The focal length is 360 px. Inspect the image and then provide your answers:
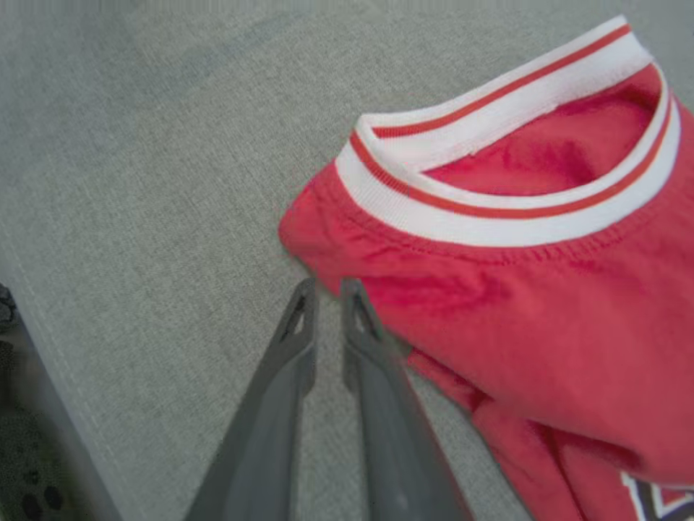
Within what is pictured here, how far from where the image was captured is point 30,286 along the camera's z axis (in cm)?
13.5

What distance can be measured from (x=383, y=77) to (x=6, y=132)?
18.3cm

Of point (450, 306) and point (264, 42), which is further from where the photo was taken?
point (264, 42)

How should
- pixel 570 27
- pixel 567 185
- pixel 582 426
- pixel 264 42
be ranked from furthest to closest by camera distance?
pixel 570 27 → pixel 264 42 → pixel 567 185 → pixel 582 426

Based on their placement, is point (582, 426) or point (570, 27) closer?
point (582, 426)

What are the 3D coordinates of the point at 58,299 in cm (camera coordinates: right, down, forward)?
(-11.8, 1.6, 13.4)

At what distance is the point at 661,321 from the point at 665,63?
0.21 meters

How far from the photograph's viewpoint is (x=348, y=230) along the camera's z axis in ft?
0.41

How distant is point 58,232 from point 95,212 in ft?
0.06

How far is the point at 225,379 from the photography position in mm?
131

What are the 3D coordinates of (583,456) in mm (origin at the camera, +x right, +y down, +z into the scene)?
(74, 62, 117)

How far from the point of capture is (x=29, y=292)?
5.28 inches

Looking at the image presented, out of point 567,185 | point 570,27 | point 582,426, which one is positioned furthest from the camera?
point 570,27

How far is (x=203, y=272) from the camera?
5.50 inches

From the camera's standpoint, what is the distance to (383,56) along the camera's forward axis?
18.1cm

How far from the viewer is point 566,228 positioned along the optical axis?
127mm

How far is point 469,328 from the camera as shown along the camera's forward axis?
118 millimetres

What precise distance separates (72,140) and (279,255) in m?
0.11

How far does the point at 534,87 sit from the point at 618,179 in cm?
4.6

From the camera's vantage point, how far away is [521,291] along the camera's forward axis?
4.73 inches

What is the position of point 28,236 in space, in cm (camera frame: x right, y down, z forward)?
(-13.7, -1.0, 13.9)

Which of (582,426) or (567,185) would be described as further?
(567,185)

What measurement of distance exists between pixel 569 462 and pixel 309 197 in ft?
0.40
